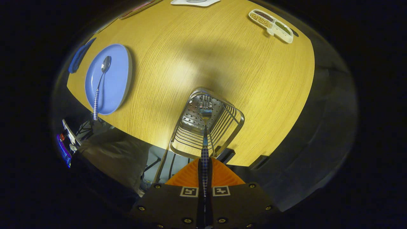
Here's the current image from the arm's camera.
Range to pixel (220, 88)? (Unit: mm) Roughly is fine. 209 mm
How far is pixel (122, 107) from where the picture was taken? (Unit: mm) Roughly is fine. 205 mm
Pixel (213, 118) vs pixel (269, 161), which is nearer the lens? pixel (213, 118)
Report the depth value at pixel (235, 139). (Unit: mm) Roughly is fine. 266 mm
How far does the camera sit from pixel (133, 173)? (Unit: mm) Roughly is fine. 259 mm
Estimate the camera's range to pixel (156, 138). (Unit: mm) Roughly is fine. 253 mm
